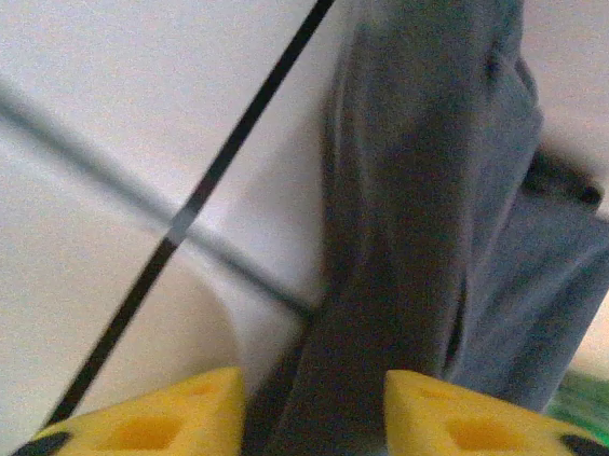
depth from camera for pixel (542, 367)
0.173 metres
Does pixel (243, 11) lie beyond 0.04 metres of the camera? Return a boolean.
true
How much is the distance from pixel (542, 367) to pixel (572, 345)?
0.017 metres
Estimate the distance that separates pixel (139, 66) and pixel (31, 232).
0.032 metres
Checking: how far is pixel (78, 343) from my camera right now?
0.074 metres
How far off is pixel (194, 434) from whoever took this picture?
0.064 metres
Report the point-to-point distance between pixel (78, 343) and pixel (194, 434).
0.028 metres
